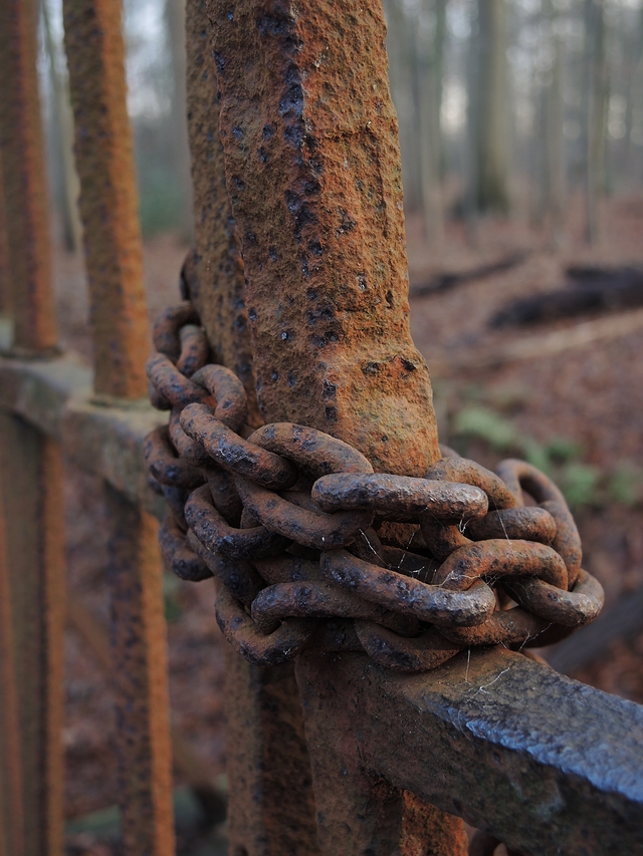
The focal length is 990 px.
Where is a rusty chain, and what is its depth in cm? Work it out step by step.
Location: (351, 530)
Edges: (146, 450), (584, 622)
Apparent size = sqrt((584 - 146)^2 + (622 - 450)^2) = 471 px
True size: about 12.5 cm
Distance = focal length * true size / apparent size = 990 * 12.5 / 471 = 26.3 cm
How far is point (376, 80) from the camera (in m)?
0.271
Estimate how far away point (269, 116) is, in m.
0.266
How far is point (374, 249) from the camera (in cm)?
27.3
